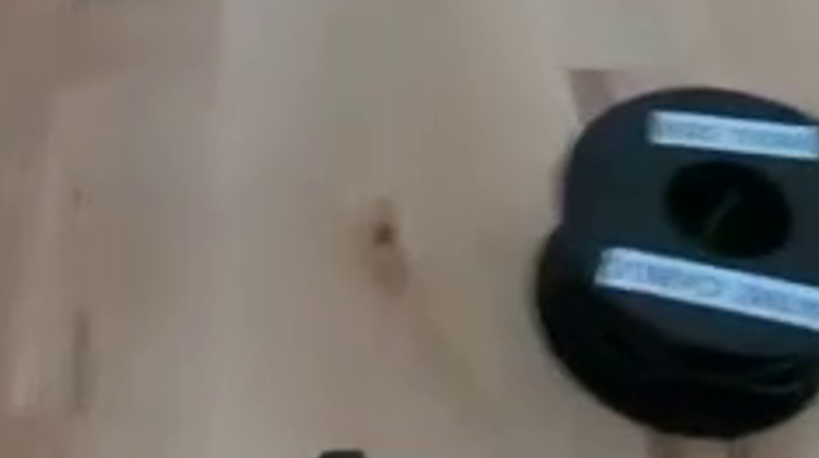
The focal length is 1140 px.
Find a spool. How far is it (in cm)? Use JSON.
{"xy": [722, 260], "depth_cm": 21.3}
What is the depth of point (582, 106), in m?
0.285
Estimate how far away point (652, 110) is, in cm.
23.6
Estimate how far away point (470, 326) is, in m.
0.249
